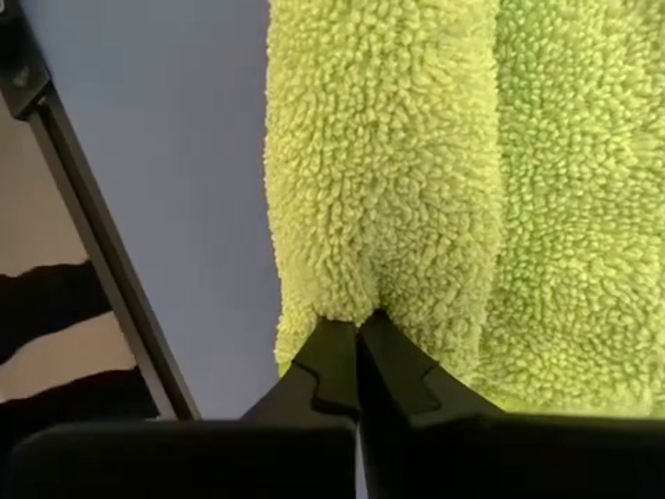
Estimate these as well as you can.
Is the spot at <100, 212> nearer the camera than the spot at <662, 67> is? No
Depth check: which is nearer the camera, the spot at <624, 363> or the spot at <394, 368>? The spot at <394, 368> is the nearer one.
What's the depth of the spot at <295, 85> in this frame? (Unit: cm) The camera is 8.7 centimeters from the spot at <295, 85>.
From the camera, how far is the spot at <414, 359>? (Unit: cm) Its depth is about 7.6 centimeters.
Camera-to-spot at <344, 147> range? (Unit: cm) The depth is 8.6 centimeters.
